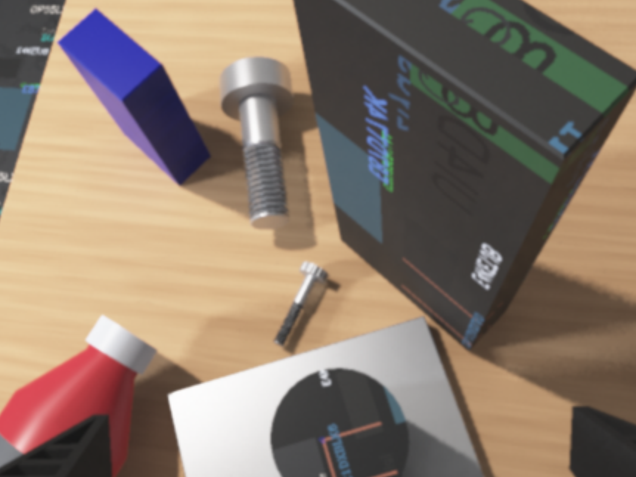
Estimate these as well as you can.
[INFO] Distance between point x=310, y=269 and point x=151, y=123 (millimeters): 101
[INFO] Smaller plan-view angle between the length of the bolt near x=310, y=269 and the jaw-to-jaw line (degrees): 61
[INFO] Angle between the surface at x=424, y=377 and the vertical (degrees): 90
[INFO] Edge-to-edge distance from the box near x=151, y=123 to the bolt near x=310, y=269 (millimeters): 81
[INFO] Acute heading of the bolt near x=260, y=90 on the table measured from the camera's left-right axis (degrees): 83
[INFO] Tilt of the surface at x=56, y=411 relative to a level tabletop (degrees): 28
